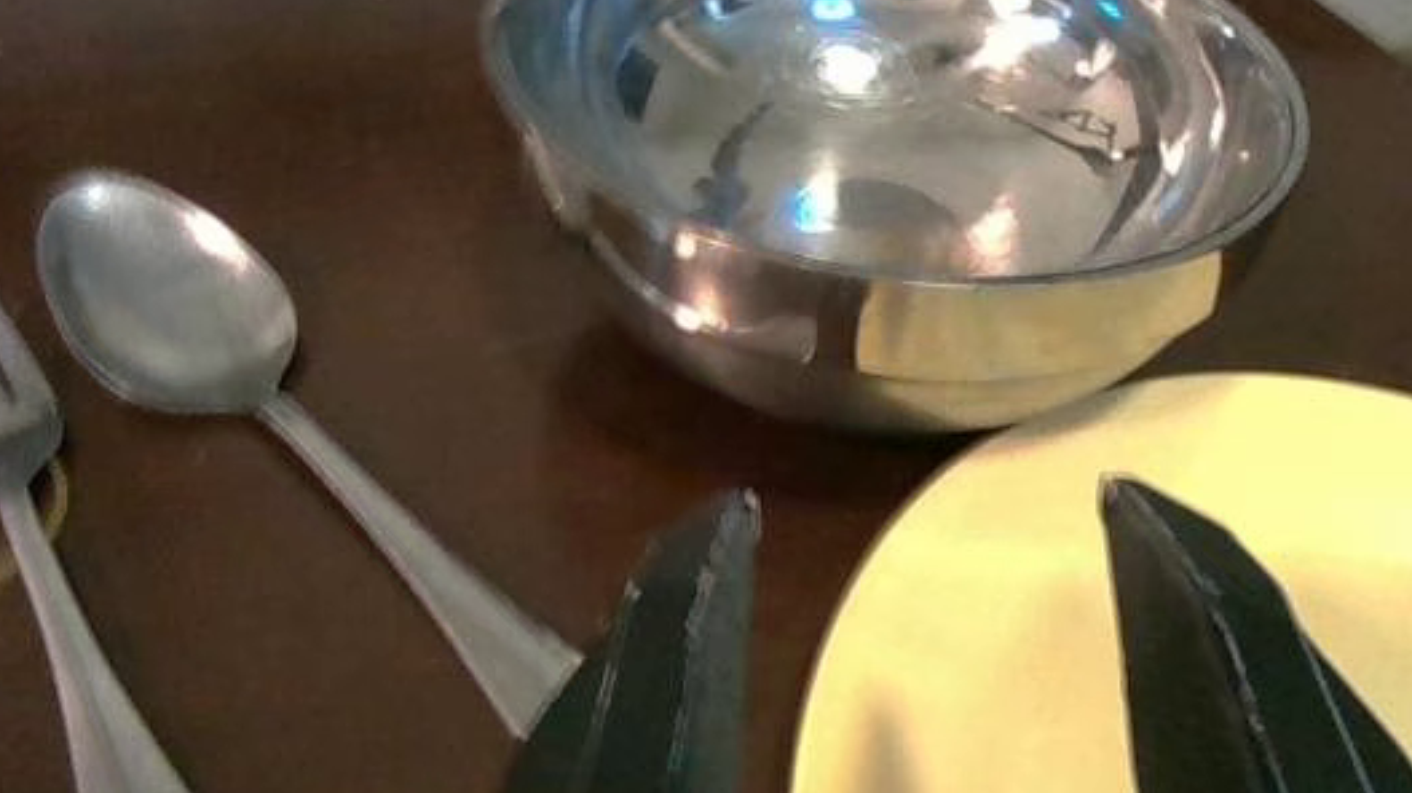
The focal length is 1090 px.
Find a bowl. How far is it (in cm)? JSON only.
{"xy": [904, 154], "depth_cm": 26.6}
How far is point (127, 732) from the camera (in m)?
0.167
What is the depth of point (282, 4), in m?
0.345
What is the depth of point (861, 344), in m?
0.178
